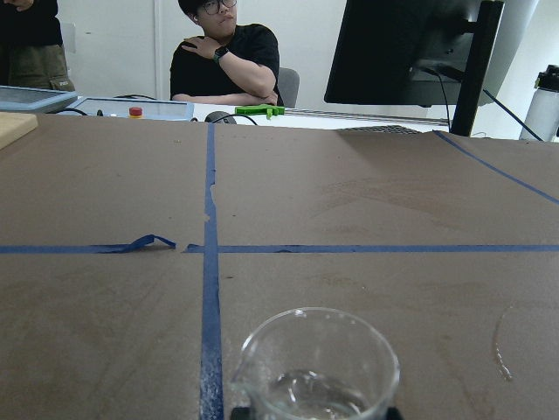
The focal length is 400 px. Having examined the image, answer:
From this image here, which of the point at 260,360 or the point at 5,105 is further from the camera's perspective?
the point at 5,105

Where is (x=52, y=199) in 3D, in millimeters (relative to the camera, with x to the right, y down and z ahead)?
(-203, -9, 359)

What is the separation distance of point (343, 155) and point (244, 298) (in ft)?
1.184

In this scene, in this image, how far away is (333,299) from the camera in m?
0.264

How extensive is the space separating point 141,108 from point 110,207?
654 millimetres

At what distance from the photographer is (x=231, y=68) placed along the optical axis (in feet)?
4.829

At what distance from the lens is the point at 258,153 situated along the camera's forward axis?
0.539 m

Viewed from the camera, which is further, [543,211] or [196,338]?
[543,211]

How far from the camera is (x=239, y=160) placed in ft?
1.657

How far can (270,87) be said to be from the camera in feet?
5.064

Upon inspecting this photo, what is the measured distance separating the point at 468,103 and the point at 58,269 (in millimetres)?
758

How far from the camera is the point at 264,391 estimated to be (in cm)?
18.2

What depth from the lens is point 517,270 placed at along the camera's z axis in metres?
0.322

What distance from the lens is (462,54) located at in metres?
0.812

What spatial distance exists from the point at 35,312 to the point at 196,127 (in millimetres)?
441

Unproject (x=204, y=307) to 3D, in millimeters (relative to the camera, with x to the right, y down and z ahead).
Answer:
(-46, 60, 245)

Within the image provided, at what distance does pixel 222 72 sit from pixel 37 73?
2.167 feet

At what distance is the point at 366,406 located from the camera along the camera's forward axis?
0.179 metres

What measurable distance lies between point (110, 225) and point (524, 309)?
313 millimetres

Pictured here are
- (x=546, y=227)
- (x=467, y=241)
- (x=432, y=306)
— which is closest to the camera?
(x=432, y=306)

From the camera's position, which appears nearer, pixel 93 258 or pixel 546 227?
pixel 93 258

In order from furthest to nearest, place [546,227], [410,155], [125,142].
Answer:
1. [410,155]
2. [125,142]
3. [546,227]

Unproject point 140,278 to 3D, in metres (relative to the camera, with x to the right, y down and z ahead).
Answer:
(-0.092, 0.046, 0.266)
